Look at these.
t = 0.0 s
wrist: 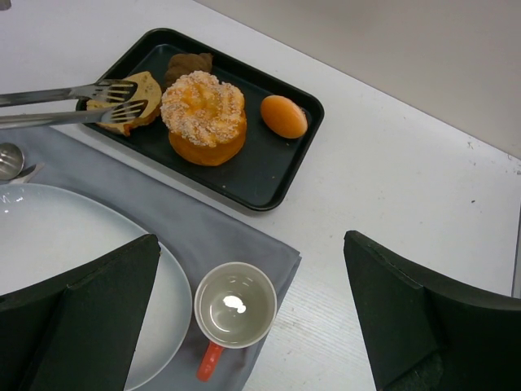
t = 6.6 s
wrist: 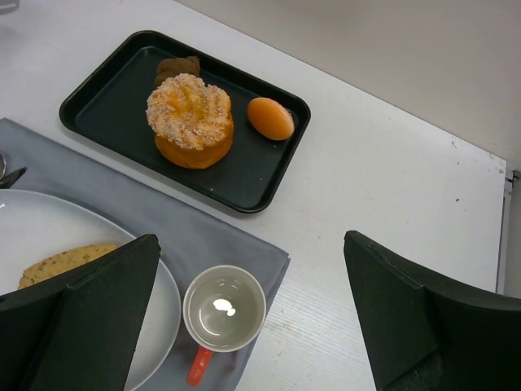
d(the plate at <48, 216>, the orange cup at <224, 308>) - 25.2 cm
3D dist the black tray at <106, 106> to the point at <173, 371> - 39.9 cm
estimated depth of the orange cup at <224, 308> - 35.2 cm
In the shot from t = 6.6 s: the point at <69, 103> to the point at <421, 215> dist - 57.3 cm
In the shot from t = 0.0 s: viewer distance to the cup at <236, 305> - 35.4 cm
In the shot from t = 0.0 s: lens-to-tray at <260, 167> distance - 50.0 cm
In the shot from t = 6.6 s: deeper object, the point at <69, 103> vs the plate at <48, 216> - the point at <69, 103>
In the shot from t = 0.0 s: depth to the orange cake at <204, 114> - 44.4 cm
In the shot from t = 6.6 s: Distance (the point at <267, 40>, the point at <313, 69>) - 10.5 cm
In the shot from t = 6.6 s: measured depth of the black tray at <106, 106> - 50.6 cm
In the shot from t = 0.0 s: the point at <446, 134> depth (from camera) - 58.9 cm
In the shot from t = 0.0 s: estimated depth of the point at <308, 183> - 50.1 cm
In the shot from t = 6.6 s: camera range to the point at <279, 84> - 58.7 cm
